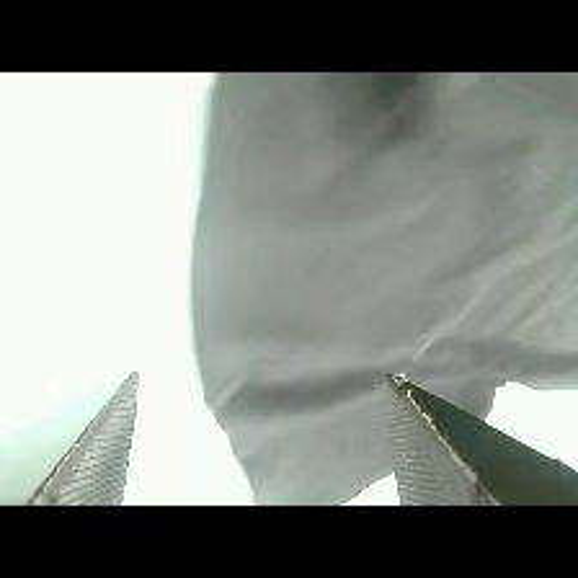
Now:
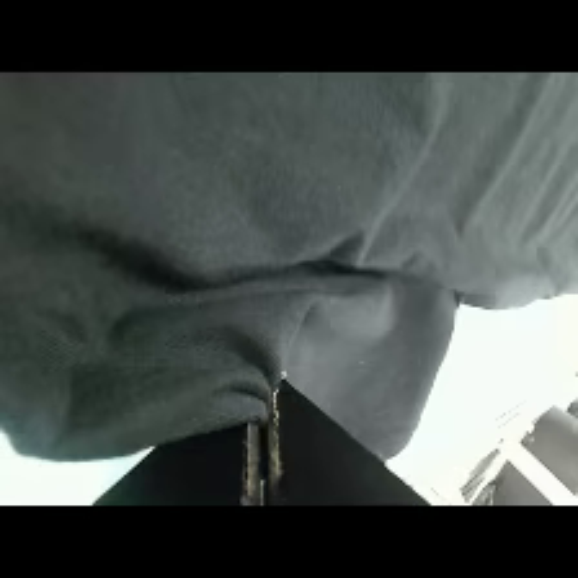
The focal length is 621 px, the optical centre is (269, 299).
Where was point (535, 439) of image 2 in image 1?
out of view
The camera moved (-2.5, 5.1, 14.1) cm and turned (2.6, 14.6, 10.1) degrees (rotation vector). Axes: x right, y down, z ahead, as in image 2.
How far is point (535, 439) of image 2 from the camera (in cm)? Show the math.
Match in image 1: out of view, so can't triangulate
Depth: about 65.2 cm
